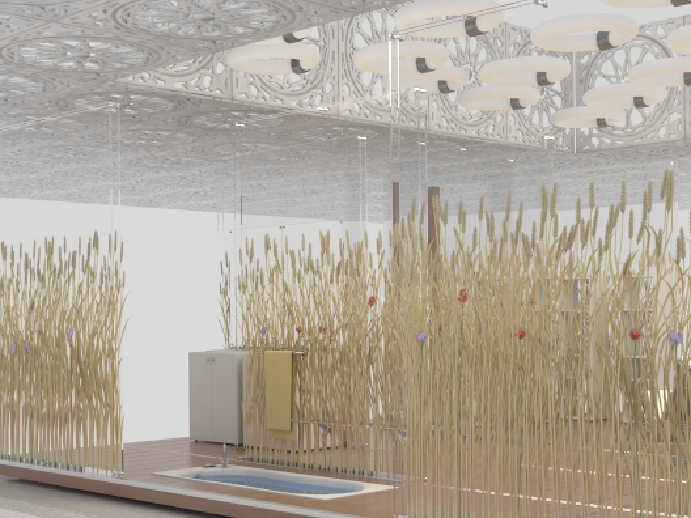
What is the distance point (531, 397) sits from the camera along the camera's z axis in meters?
5.61

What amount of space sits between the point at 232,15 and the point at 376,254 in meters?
2.11

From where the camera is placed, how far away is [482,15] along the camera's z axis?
5875 millimetres

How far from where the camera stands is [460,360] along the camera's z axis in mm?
5900

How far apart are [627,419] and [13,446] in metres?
5.17

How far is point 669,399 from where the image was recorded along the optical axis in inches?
203

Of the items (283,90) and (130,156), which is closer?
(283,90)

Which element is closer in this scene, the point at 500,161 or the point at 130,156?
the point at 500,161

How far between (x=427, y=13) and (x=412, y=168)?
1.75 metres

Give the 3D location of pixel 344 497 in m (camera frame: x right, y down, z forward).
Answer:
(0.00, 1.46, 7.06)

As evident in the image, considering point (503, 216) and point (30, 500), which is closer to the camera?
point (503, 216)

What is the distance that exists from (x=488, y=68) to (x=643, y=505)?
7.20 ft

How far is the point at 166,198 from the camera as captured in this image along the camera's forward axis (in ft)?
53.4

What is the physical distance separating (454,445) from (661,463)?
1102 mm

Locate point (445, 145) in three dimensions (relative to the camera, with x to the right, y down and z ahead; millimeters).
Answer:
(500, -570, 6003)

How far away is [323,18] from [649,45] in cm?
205

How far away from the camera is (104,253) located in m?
7.96

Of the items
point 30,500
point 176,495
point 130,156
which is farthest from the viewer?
point 130,156

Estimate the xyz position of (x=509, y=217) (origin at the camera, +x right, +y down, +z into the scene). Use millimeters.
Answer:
(784, -195, 5728)

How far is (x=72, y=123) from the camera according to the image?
325 inches

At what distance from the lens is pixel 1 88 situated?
8.30 metres

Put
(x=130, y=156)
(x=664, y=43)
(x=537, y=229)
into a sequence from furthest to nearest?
(x=130, y=156)
(x=537, y=229)
(x=664, y=43)

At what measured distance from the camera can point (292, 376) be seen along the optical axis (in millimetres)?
8371
